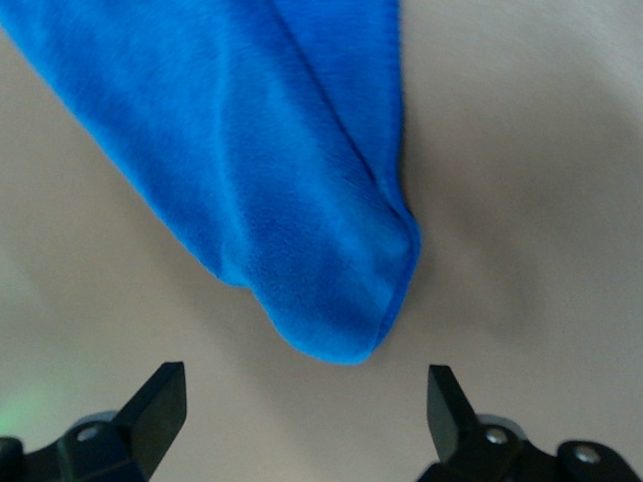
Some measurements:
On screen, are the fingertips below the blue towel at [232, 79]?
Yes.
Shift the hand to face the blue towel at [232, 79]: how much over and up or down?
Aligning the claw with the blue towel in the gripper frame takes 3.3 cm to the left and 11.7 cm up.
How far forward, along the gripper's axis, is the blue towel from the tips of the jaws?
For the fingertips to be even with the blue towel, the arm must advance 2.7 cm.
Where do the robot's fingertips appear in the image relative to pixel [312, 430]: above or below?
The robot's fingertips appear above pixel [312, 430] in the image.
